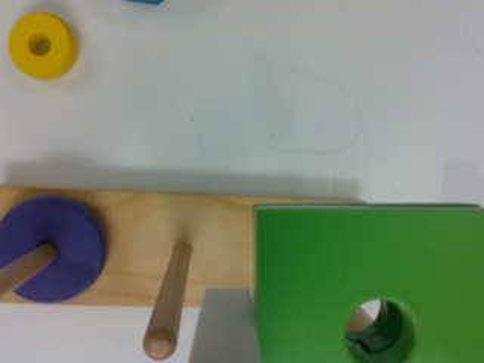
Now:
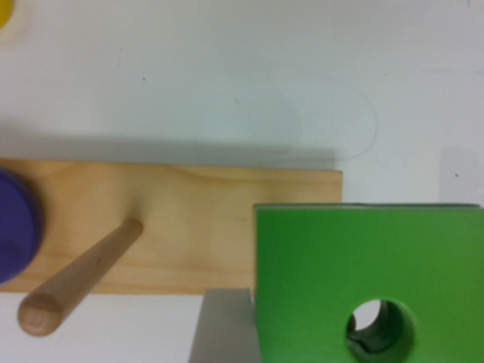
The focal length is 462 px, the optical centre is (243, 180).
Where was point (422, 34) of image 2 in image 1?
[436, 80]
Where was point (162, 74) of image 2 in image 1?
[208, 115]
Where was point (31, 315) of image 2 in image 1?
[155, 345]
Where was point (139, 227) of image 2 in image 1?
[189, 250]
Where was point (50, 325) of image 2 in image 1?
[168, 352]
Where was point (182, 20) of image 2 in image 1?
[226, 67]
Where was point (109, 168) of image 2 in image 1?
[164, 198]
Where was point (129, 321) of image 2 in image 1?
hidden
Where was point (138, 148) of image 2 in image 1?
[186, 179]
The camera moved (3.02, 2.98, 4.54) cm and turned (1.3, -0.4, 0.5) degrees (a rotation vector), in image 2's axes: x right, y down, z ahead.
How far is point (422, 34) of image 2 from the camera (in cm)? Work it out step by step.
Match in image 1: (436, 80)
Lens distortion: small
Corrected for the turn = (436, 80) rotated by (-1.3, 0.4, -0.5) degrees = (438, 89)
Parallax in y = 89 - 34 = 55 px
Pixels from centre = 89 - 180 = -91 px
Depth = (focal length · move down - pixels from centre · move ahead) / parallax = (462 · 2.98 - (-91) · 4.54) / 55 = (1376.76 - (-413.14)) / 55 = 1789.9 / 55 = 32.5 cm
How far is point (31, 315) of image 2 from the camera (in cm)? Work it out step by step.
Match in image 1: (155, 345)
Lens distortion: small
Corrected for the turn = (155, 345) rotated by (-1.3, 0.4, -0.5) degrees = (159, 357)
Parallax in x = 159 - 31 = 128 px
Pixels from centre = 159 - 243 = -84 px
Depth = (focal length · move right - pixels from centre · move ahead) / parallax = (462 · 3.02 - (-84) · 4.54) / 128 = (1395.24 - (-381.36)) / 128 = 1776.6 / 128 = 13.9 cm
